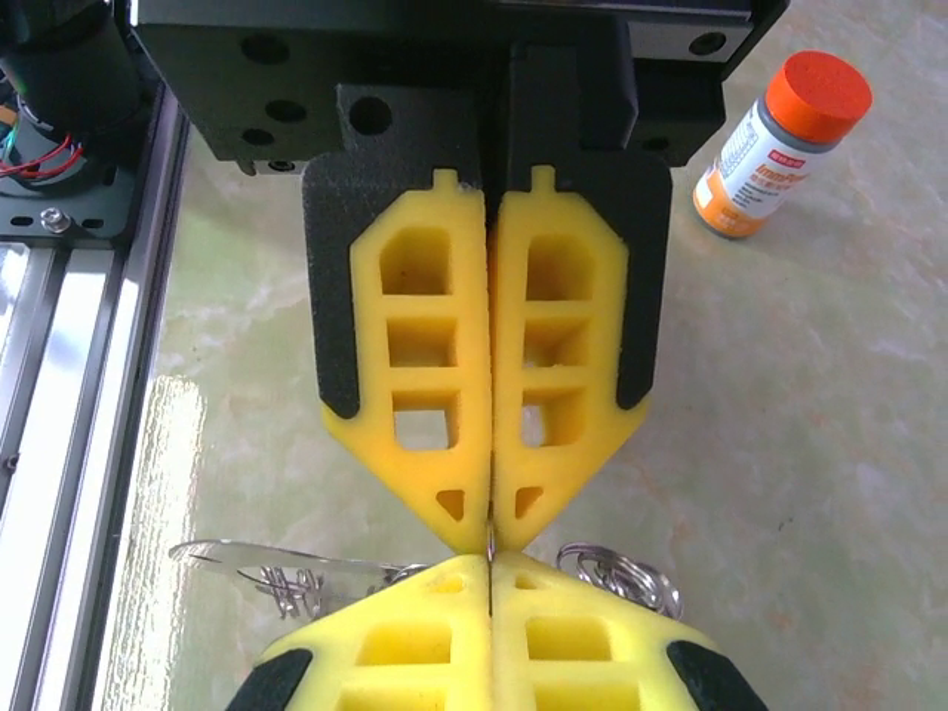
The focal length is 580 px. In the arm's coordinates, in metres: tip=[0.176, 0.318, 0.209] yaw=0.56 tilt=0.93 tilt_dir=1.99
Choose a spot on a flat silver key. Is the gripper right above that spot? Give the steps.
Flat silver key: at (224, 556)
Going straight down, the gripper lands at: (413, 632)
Error right in the image ≈ -0.089 m
Error up in the image ≈ 0.032 m
Image right, in the arm's axes = (cos(yaw), sin(yaw)) = (cos(0.56), sin(0.56)) = (0.847, 0.531)
Image up, in the arm's axes = (-sin(yaw), cos(yaw)) = (-0.531, 0.847)
Move = error right · image right + error up · image up = -0.089 · (0.847, 0.531) + 0.032 · (-0.531, 0.847) = (-0.092, -0.020) m
Target = tip + move = (0.176, 0.318) + (-0.092, -0.020) = (0.084, 0.298) m
Length of the move = √((-0.092)² + (-0.020)²) = 0.094 m
Lined up (within 0.02 m)? 0.094 ≥ 0.02, so no
